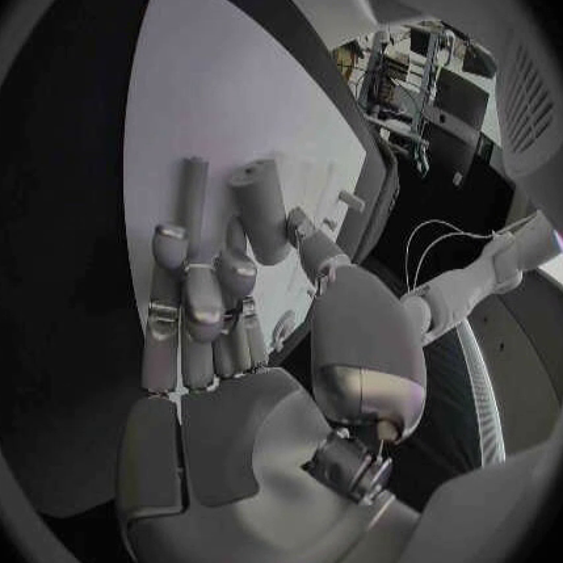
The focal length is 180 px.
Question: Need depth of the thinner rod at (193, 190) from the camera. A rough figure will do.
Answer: Close to 3 inches.

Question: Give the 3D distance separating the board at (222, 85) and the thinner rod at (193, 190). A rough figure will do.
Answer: Around 2 inches.

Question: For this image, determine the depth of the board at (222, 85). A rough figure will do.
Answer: 3 inches or so.

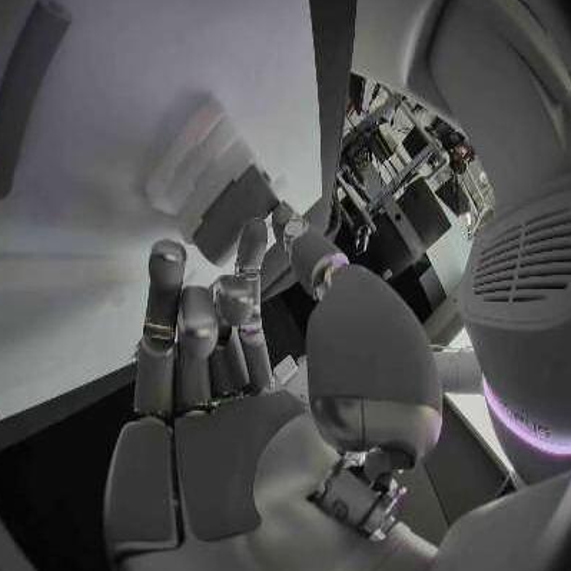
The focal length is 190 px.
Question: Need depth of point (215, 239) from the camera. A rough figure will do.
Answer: Close to 5 inches.

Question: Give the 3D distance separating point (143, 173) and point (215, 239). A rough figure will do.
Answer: Around 2 inches.

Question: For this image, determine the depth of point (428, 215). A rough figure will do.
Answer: 37 inches or so.

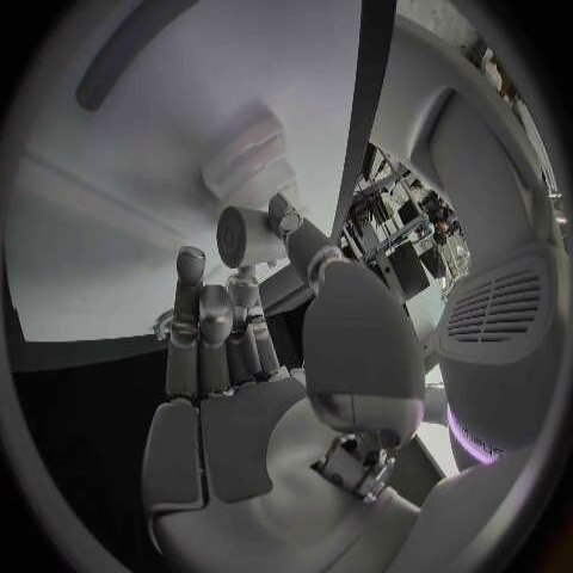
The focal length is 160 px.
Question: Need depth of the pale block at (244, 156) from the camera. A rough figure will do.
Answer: Close to 3 inches.

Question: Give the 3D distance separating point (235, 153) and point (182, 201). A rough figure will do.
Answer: Around 2 inches.

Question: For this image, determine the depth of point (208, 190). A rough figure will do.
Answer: 4 inches or so.

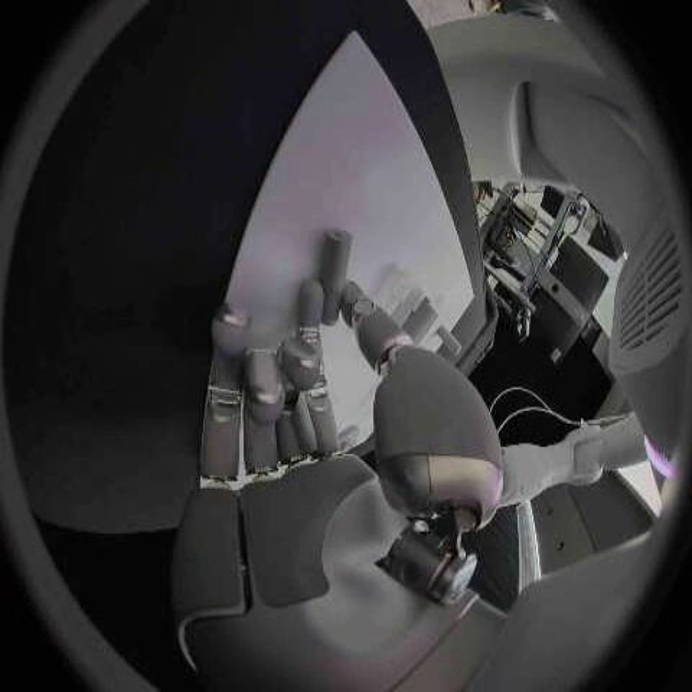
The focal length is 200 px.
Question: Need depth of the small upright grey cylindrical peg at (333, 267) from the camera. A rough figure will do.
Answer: Close to 4 inches.

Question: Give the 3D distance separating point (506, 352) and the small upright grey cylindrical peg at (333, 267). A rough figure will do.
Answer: Around 92 inches.

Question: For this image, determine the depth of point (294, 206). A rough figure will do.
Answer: 3 inches or so.

